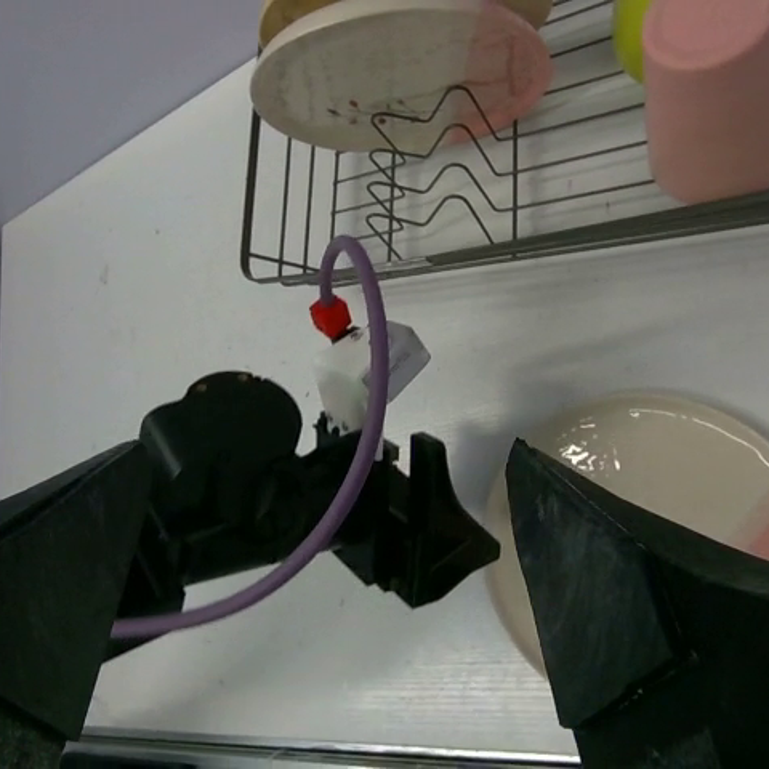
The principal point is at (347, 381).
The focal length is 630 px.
- Using the camera's axis convention (x right, y up, z forward), give the vector in centimeters that goes from the gripper's fingertips to the pink cup.
= (19.4, 16.1, 16.1)
